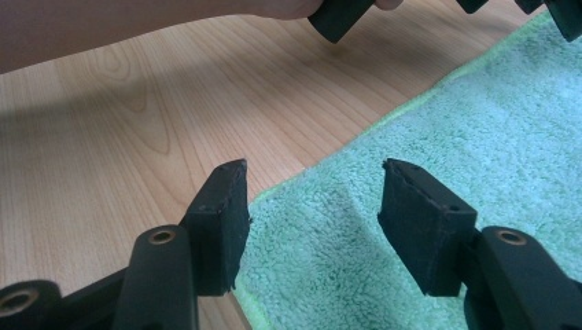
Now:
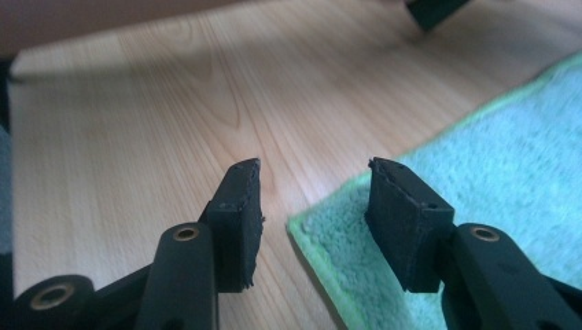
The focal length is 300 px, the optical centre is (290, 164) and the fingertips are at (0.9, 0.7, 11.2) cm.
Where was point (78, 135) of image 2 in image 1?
[15, 173]
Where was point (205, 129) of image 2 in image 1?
[137, 159]
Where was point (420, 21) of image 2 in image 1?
[325, 35]
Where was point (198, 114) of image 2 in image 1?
[131, 145]
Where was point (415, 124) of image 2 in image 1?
[327, 138]
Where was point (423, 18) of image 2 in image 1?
[328, 32]
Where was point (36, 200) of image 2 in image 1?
out of view
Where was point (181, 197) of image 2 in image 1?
[112, 223]
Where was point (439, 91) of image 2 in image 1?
[349, 104]
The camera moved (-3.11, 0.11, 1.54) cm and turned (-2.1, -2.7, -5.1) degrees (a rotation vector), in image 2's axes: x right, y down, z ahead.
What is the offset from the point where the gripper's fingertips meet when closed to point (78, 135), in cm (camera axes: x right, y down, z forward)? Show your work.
In image 1: (15, 173)
Lens distortion: small
Corrected for the turn = (15, 173) rotated by (2.1, 2.7, 5.1) degrees = (40, 139)
Disparity in x = 40 - 78 = -38 px
Pixels from centre = 40 - 290 = -250 px
Depth = (focal length * move right - pixels from centre * move ahead) / disparity = (300 * (-3.11) - (-250) * 1.54) / (-38) = (-933 - (-385)) / (-38) = -548 / (-38) = 14.4 cm
Right of the camera = (x - centre x) * depth / focal length = (78 - 290) * 14.4 / 300 = -10.2 cm
Down from the camera = (y - centre y) * depth / focal length = (135 - 164) * 14.4 / 300 = -1.4 cm
From the fingertips = (right, down, depth) - fingertips = (-10.2, -1.4, 14.4) - (0.9, 0.7, 11.2) = (-11.1, -2.1, 3.2) cm
Is that point where the fingertips would close? no
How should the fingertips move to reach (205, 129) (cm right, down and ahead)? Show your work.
In image 1: (137, 159)
Lens distortion: small
Corrected for the turn = (137, 159) rotated by (2.1, 2.7, 5.1) degrees = (156, 136)
Disparity in x = 156 - 205 = -49 px
Pixels from centre = 156 - 290 = -134 px
Depth = (focal length * move right - pixels from centre * move ahead) / disparity = (300 * (-3.11) - (-134) * 1.54) / (-49) = (-933 - (-206.36)) / (-49) = -726.64 / (-49) = 14.8 cm
Right of the camera = (x - centre x) * depth / focal length = (205 - 290) * 14.8 / 300 = -4.2 cm
Down from the camera = (y - centre y) * depth / focal length = (129 - 164) * 14.8 / 300 = -1.7 cm
From the fingertips = (right, down, depth) - fingertips = (-4.2, -1.7, 14.8) - (0.9, 0.7, 11.2) = (-5.1, -2.4, 3.6) cm
Is that point where the fingertips would close? no
